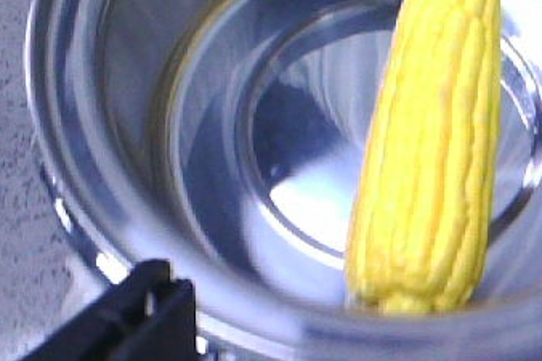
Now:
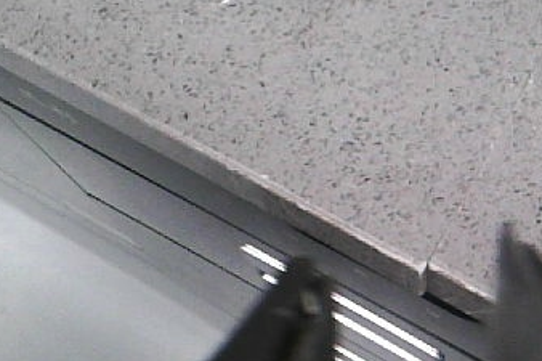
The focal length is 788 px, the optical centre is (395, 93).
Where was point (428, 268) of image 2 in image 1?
out of view
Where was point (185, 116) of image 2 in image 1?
out of view
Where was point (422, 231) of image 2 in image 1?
out of view
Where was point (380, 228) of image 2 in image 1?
out of view
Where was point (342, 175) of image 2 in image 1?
out of view
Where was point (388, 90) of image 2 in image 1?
out of view
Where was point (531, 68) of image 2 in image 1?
out of view
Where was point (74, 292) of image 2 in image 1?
out of view
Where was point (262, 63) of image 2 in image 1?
out of view
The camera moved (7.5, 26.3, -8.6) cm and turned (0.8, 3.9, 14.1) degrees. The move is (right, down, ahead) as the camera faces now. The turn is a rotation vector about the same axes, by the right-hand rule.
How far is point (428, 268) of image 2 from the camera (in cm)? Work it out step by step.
Match in image 1: out of view, so can't triangulate
Estimated depth ≈ 30.9 cm
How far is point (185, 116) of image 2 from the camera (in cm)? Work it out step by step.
Match in image 1: out of view, so can't triangulate
Estimated depth ≈ 34.0 cm
